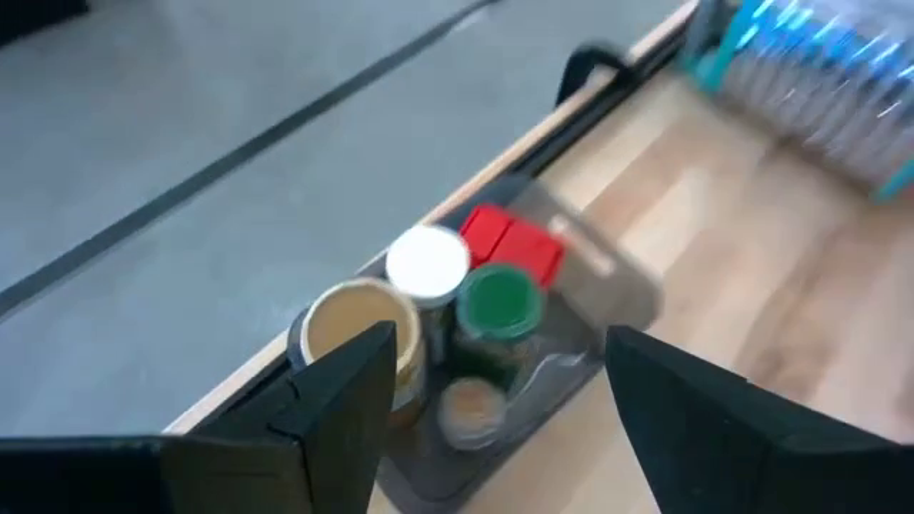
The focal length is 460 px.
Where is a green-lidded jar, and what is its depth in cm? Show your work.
Position in the image: (500, 294)
Edge pixels: (457, 316), (533, 333)
Size in the image = sqrt((533 - 457)^2 + (333 - 316)^2) = 78 px
True size: about 4.1 cm
Depth = focal length * true size / size in the image = 460 * 4.1 / 78 = 24.2 cm
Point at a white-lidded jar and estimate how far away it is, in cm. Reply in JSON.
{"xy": [426, 261], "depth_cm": 25.2}
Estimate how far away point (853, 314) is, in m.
0.364
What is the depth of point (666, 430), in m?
0.081
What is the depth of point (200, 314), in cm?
128.0
